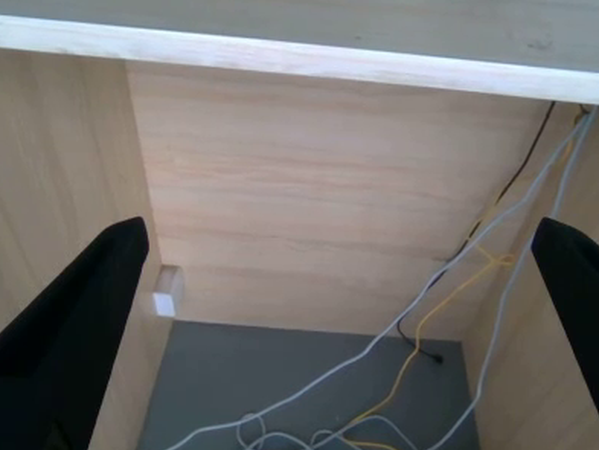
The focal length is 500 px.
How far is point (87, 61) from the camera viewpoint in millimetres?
656

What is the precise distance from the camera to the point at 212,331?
1208mm

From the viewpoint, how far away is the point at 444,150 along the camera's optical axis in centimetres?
86.6

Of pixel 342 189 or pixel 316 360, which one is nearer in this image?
pixel 342 189

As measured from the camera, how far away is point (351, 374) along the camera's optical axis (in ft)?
3.758

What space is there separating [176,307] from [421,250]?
0.525 m

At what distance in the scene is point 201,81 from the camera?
799 millimetres

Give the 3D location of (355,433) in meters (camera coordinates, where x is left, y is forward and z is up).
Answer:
(-0.123, 1.058, -0.449)

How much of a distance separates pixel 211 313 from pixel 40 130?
72.3cm

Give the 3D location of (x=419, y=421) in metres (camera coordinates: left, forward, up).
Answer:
(-0.266, 1.080, -0.432)

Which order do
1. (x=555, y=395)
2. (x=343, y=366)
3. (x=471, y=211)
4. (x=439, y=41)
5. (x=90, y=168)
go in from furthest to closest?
(x=343, y=366)
(x=471, y=211)
(x=555, y=395)
(x=90, y=168)
(x=439, y=41)

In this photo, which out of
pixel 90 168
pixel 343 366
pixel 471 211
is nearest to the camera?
pixel 90 168

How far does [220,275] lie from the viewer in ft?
3.616

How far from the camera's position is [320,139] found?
2.833ft

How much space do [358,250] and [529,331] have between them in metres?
0.355

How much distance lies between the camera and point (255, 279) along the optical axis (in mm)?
1111

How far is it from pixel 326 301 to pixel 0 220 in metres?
0.776

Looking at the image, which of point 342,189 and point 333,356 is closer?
point 342,189

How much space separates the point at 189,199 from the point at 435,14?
0.716 metres

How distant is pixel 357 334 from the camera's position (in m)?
1.224

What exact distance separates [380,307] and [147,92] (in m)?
0.681

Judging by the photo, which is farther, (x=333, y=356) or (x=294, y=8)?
(x=333, y=356)

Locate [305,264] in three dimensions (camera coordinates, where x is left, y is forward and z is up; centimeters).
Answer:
(-1.6, 107.1, -8.7)
